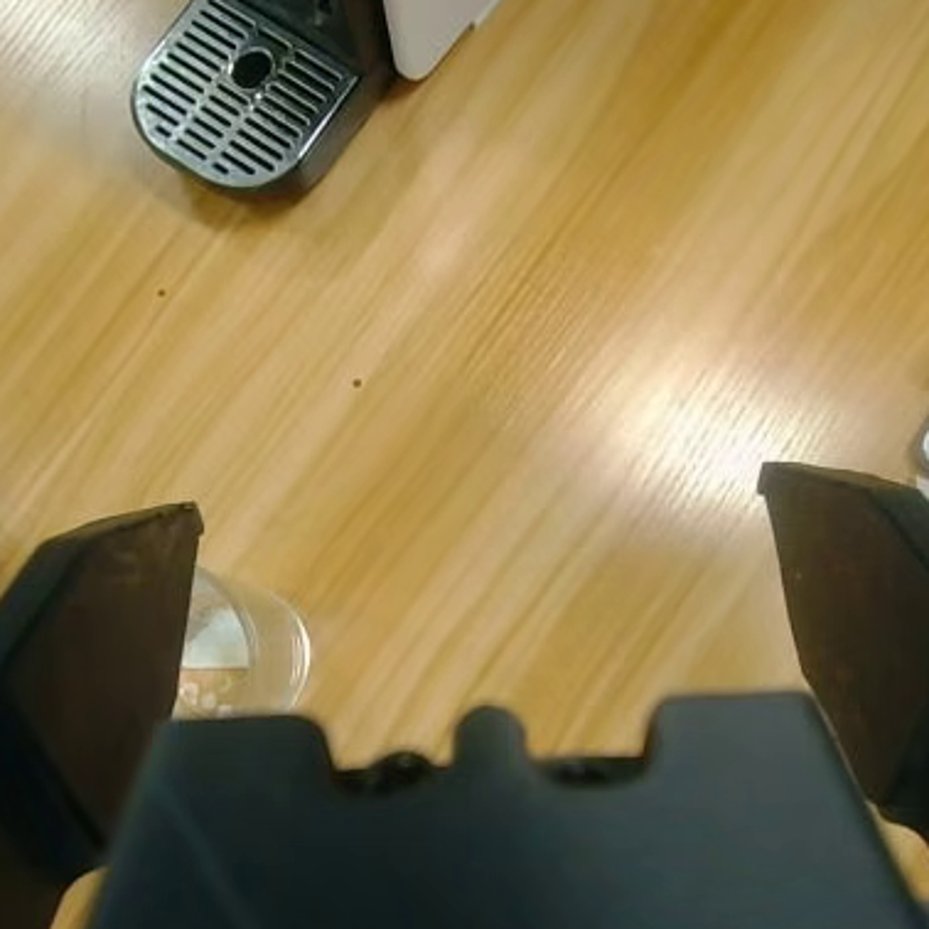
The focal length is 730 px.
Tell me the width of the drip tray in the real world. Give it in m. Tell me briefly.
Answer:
Just about 0.087 metres.
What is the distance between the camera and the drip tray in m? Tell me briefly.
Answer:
About 0.307 metres from the camera.
